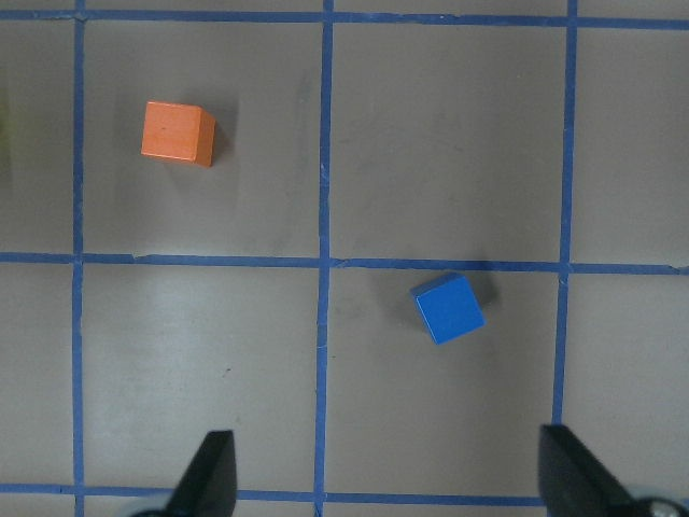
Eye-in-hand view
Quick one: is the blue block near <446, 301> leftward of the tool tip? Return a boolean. False
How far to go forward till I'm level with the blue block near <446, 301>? ~290 millimetres
